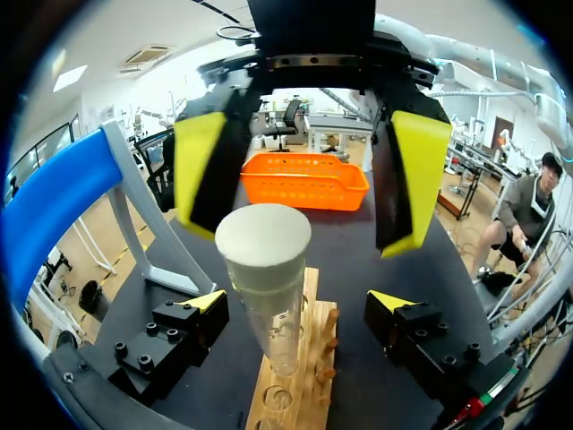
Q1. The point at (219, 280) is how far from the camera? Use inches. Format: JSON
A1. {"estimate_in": 11.1}

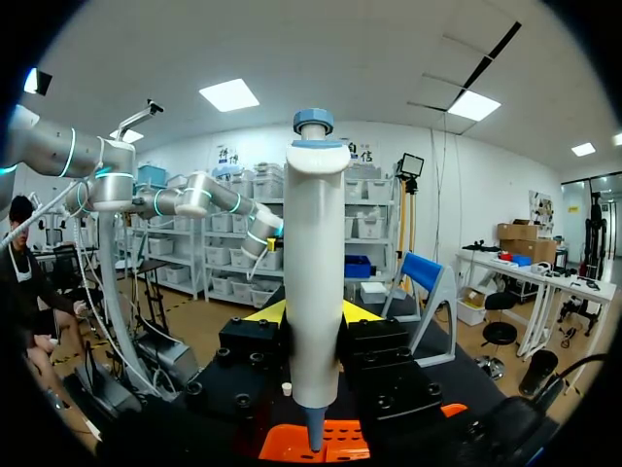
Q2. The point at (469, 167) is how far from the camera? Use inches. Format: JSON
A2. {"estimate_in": 98.3}

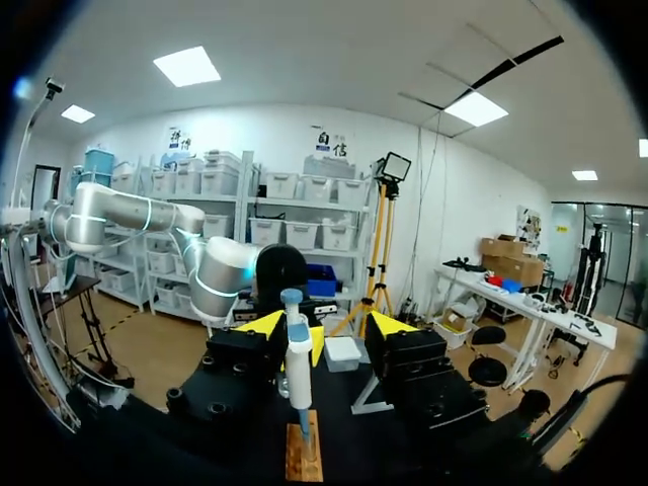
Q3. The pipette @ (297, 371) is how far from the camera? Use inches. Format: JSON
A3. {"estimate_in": 6.2}

